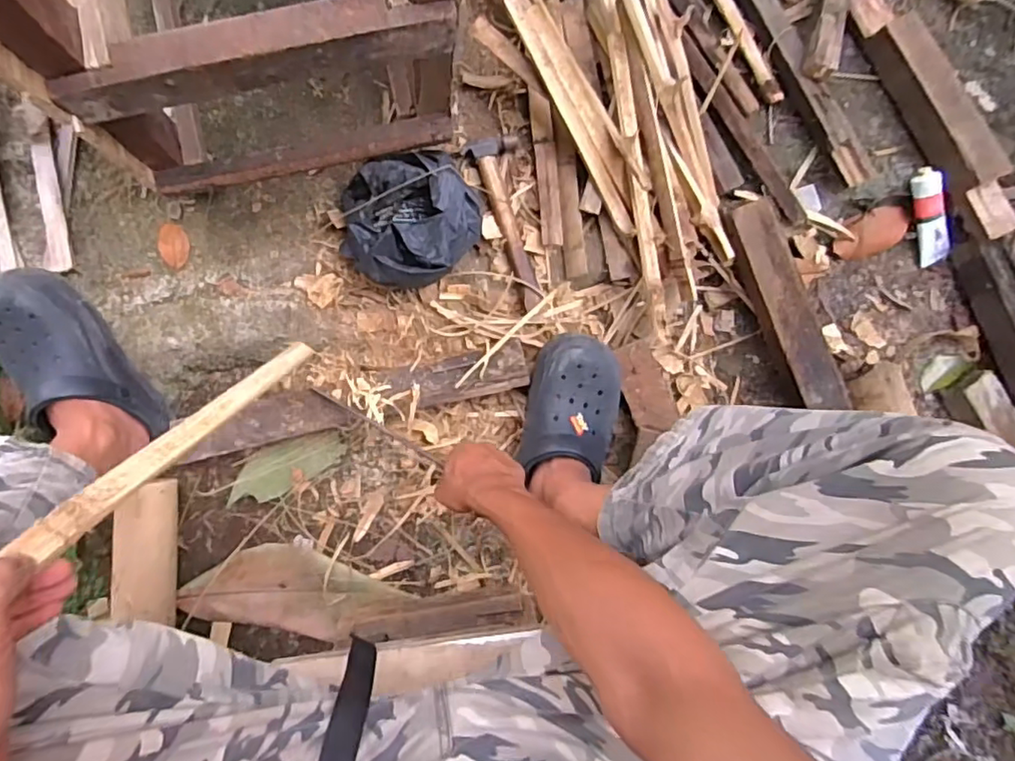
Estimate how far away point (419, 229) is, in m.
0.725
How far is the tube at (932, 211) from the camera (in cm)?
84.7
